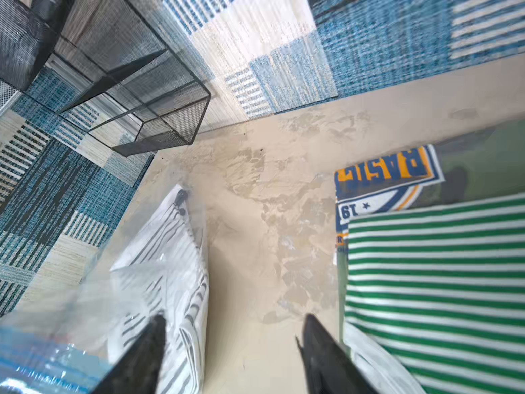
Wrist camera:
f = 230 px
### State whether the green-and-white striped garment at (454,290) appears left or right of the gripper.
right

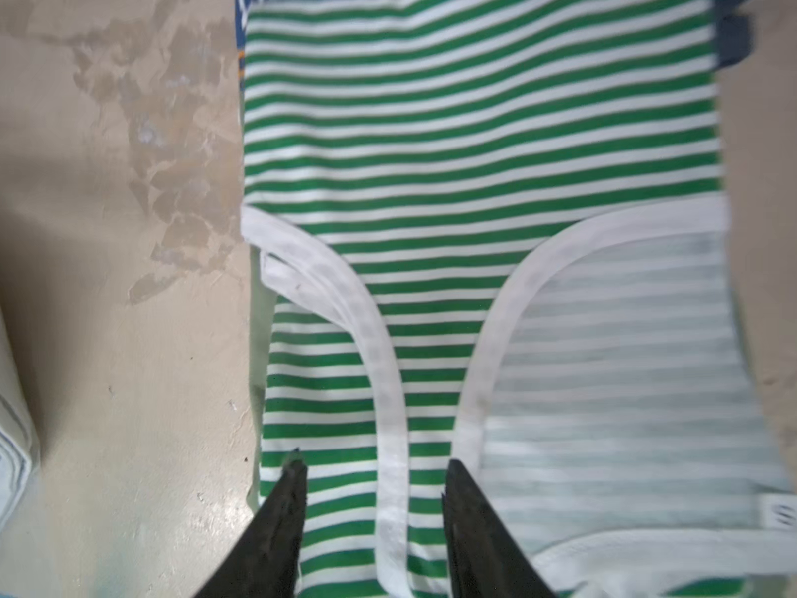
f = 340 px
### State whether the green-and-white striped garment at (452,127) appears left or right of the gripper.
right

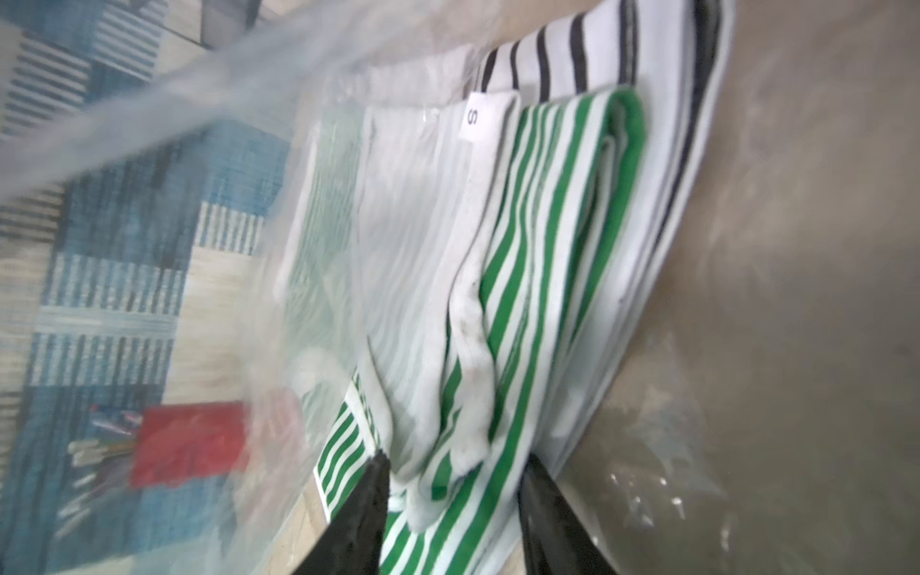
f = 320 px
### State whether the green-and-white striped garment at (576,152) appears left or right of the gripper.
right

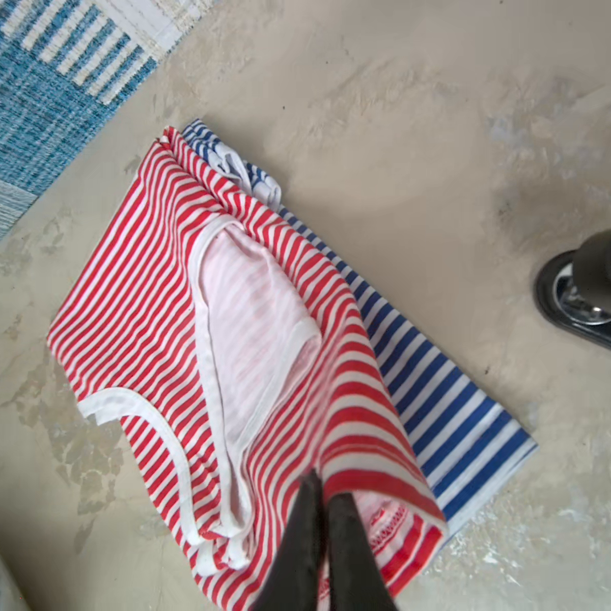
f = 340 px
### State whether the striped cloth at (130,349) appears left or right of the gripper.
left

